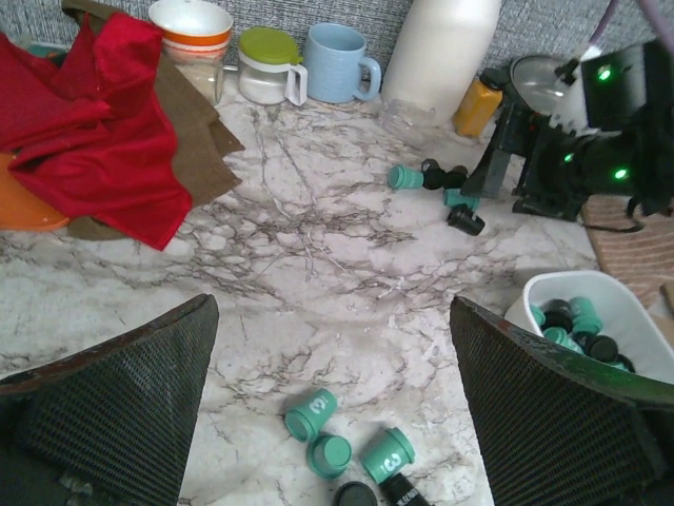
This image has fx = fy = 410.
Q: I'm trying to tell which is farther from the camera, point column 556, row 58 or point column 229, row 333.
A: Point column 556, row 58.
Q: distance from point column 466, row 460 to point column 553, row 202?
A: 11.0 inches.
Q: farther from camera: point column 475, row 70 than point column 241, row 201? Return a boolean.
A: True
